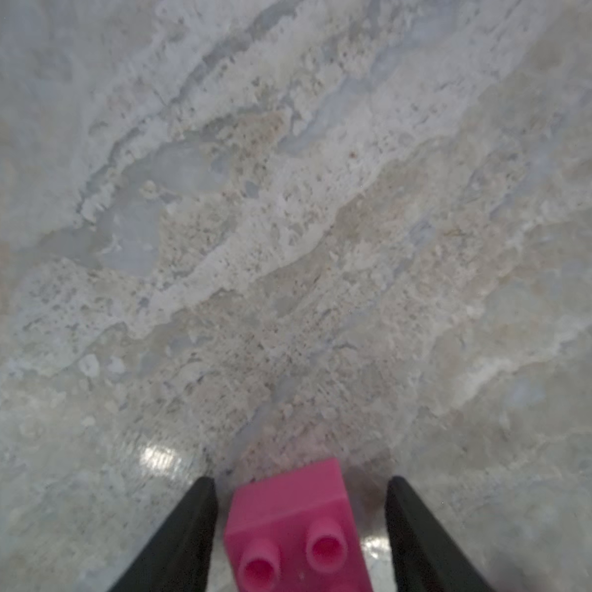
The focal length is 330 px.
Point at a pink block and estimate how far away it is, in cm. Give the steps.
Location: (291, 537)
Endpoints: (228, 557), (354, 524)
Apparent span = √((354 - 228)² + (557 - 524)²) = 130 px
Actual span ≈ 3.1 cm
Distance from the camera = focal length · actual span / apparent span = 330 · 3.1 / 130 = 7.9 cm
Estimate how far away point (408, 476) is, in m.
0.10
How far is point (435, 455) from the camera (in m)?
0.10
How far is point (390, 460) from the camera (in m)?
0.10
